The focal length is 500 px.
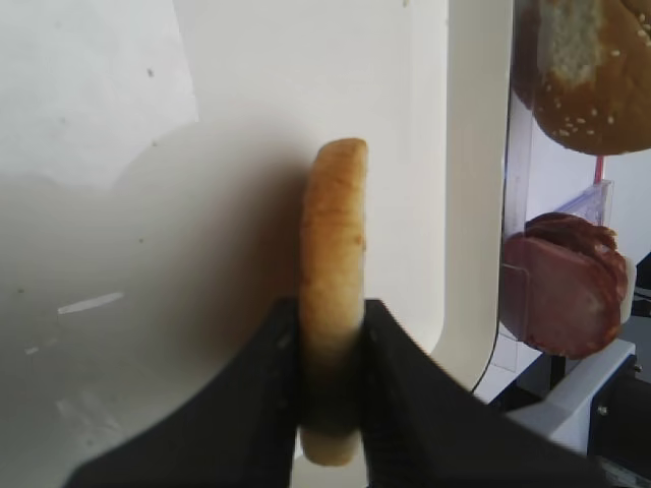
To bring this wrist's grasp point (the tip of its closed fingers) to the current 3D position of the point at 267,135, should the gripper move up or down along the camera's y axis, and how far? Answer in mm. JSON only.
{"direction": "up", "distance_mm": 55}

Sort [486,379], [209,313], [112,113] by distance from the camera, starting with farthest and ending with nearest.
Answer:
1. [486,379]
2. [209,313]
3. [112,113]

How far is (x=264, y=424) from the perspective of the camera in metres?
0.068

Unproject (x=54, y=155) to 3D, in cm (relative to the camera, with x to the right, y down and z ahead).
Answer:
(-6.4, -1.5, 11.8)

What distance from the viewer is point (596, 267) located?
219 mm

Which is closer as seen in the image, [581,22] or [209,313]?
[209,313]

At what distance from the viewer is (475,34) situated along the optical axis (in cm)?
20.4

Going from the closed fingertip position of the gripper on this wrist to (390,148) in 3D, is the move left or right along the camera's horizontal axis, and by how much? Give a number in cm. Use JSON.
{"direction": "right", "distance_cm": 2.4}

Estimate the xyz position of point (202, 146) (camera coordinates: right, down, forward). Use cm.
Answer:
(-3.6, -2.1, 14.3)

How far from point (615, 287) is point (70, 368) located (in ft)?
0.741

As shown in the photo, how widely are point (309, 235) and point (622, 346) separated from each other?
425mm

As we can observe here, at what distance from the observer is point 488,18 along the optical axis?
0.199 meters

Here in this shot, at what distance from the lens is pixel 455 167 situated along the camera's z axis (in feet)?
0.744

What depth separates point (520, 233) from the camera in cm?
25.3

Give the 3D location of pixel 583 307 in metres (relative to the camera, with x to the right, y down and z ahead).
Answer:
(0.114, 0.039, 0.223)

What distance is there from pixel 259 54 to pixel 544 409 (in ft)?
1.152

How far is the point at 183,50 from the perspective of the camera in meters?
0.133

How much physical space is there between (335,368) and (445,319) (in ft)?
0.535

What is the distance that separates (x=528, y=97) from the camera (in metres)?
0.227

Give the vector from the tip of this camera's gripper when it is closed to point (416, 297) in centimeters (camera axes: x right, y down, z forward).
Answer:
(4.1, 0.9, 11.4)

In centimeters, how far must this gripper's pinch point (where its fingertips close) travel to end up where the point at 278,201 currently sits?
5.9

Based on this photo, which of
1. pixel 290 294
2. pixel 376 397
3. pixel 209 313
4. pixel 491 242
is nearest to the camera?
pixel 376 397

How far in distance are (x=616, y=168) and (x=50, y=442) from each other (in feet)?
1.300

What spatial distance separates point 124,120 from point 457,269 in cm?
17.1

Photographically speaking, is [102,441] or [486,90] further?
[486,90]

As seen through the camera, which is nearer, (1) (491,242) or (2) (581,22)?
(2) (581,22)

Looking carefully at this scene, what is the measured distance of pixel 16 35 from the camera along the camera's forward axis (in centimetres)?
10.8
